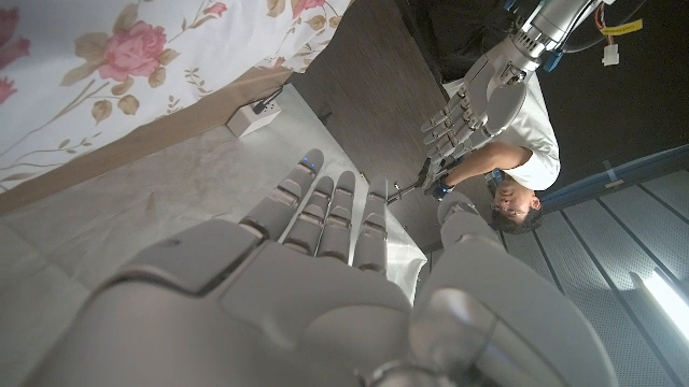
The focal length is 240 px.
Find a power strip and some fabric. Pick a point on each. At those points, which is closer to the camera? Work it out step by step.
Power strip: pixel (244, 122), depth: about 60.0 cm
Fabric: pixel (111, 62), depth: about 17.9 cm
Comparison: 17.9 < 60.0
Closer to the camera: fabric
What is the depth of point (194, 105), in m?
0.43
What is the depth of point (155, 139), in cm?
43.0
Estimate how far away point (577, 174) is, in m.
1.62
